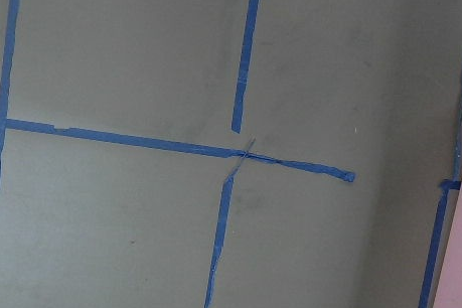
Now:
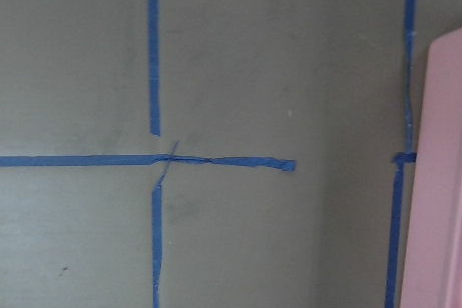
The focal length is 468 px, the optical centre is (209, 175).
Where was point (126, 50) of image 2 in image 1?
[222, 54]
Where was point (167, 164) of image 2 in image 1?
[241, 160]
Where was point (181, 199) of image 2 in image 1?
[248, 193]
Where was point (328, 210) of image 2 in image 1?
[377, 222]
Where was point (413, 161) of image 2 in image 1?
[457, 189]
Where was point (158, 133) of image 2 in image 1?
[238, 130]
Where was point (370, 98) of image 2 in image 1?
[427, 127]
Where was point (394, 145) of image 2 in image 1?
[442, 172]
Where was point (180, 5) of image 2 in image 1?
[275, 22]
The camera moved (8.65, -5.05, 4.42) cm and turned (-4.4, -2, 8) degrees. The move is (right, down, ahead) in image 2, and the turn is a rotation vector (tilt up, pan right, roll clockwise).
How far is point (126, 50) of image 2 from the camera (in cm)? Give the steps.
In image 1: (222, 54)
Lens distortion: small
Without the rotation = (222, 54) rotated by (4.4, 2, -8) degrees = (219, 13)
Parallax in x = 219 − 126 = 93 px
Pixels from centre = 219 − 209 = 10 px
Depth = (focal length × move right − pixels from centre × move ahead) ÷ parallax = (468 × 8.65 − 10 × 4.42) ÷ 93 = (4048.2 − 44.2) ÷ 93 = 4004 ÷ 93 = 43.1 cm
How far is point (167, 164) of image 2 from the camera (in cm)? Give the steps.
In image 1: (241, 160)
Lens distortion: small
Without the rotation = (241, 160) rotated by (4.4, 2, -8) degrees = (253, 118)
Parallax in x = 253 − 167 = 86 px
Pixels from centre = 253 − 209 = 44 px
Depth = (focal length × move right − pixels from centre × move ahead) ÷ parallax = (468 × 8.65 − 44 × 4.42) ÷ 86 = (4048.2 − 194.48) ÷ 86 = 3853.72 ÷ 86 = 44.8 cm
